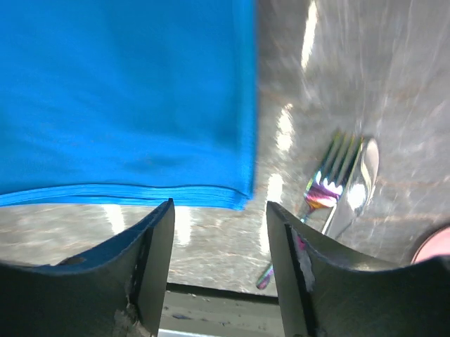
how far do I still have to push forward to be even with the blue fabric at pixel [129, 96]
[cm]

Roughly 7.1 cm

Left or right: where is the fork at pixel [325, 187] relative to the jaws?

Right

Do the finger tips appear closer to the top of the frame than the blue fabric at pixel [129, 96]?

No

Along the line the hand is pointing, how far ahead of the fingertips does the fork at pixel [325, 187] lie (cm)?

Roughly 3.5 cm

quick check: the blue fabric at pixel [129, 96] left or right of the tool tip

Left

